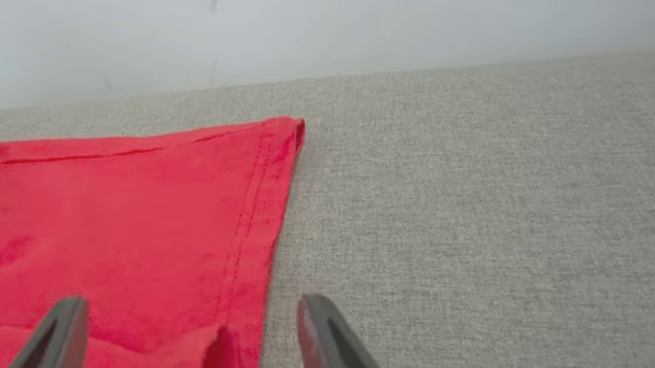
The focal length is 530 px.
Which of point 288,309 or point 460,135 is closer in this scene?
point 288,309

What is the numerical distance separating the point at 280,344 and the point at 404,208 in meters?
0.077

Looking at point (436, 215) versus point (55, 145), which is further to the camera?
point (55, 145)

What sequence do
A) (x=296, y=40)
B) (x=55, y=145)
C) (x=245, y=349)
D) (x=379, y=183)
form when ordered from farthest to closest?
(x=296, y=40), (x=55, y=145), (x=379, y=183), (x=245, y=349)

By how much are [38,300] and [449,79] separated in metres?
0.226

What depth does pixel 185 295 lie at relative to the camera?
0.588ft

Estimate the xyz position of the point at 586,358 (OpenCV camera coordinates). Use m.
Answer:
(0.072, 0.049, 0.159)

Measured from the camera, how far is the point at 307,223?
210mm

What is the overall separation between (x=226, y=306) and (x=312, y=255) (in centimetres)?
3.9

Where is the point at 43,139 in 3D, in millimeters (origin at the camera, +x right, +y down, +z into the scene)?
(-157, -28, 283)

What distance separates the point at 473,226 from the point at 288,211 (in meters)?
0.068

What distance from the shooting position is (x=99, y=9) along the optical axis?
0.422 meters

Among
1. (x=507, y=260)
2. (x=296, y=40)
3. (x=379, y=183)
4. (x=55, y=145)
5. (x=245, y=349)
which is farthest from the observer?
(x=296, y=40)

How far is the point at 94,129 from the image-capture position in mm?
287

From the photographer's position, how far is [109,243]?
205mm

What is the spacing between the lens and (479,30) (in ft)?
1.425

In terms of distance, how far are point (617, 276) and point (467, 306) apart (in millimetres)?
47

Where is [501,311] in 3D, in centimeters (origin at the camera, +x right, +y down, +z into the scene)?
(5.3, 4.0, 17.4)

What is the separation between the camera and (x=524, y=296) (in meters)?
0.178

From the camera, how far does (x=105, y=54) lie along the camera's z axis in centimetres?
44.1

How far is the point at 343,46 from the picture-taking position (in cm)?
44.2

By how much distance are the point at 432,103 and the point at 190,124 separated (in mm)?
118
